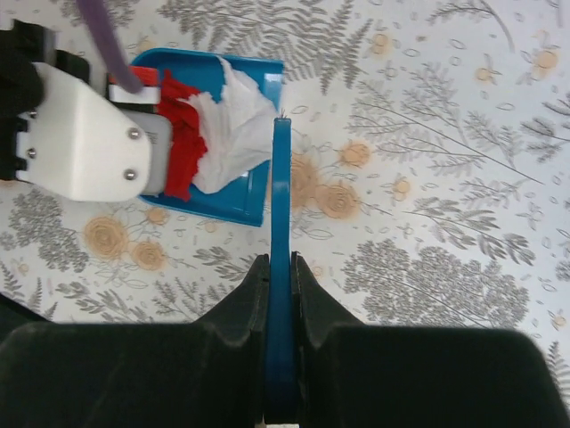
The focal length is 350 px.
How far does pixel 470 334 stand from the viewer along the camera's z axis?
1.33 inches

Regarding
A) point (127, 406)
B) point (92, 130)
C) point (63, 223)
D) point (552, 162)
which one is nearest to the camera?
point (127, 406)

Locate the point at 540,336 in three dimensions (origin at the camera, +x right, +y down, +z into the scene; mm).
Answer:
(215, 100, 292)

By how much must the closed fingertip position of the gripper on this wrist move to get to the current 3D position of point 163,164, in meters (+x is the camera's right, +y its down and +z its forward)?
(-0.061, -0.046, 0.030)

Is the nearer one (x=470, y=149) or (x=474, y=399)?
(x=474, y=399)

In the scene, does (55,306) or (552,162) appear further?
(55,306)

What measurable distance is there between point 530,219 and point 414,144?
0.11m

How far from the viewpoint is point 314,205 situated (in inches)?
11.23

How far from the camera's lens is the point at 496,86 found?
252 mm

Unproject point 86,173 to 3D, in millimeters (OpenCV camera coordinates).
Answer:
(-91, -20, 159)

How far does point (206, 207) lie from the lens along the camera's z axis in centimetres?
28.9

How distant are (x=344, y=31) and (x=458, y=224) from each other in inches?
6.75

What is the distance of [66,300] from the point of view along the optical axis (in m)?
0.33

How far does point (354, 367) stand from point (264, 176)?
25.5cm

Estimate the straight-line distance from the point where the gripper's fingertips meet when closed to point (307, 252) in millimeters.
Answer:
147

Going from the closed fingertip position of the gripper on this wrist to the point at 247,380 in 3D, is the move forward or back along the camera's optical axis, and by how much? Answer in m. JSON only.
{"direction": "back", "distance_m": 0.097}

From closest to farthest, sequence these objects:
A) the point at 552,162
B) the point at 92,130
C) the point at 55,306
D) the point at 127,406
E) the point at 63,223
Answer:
the point at 127,406
the point at 92,130
the point at 552,162
the point at 63,223
the point at 55,306

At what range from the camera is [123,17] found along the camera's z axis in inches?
10.46

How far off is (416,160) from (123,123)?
0.21 meters

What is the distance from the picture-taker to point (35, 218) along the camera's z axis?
1.024 ft

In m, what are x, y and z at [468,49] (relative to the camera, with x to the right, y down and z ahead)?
(0.131, -0.121, 0.248)

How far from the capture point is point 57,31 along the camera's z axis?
10.73 inches

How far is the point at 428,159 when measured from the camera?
26.8cm

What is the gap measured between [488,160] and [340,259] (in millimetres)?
137

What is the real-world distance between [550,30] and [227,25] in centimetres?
22.9

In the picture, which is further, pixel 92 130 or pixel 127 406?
pixel 92 130

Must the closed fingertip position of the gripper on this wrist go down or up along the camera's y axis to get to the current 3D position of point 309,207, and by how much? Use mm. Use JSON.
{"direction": "up", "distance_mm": 28}
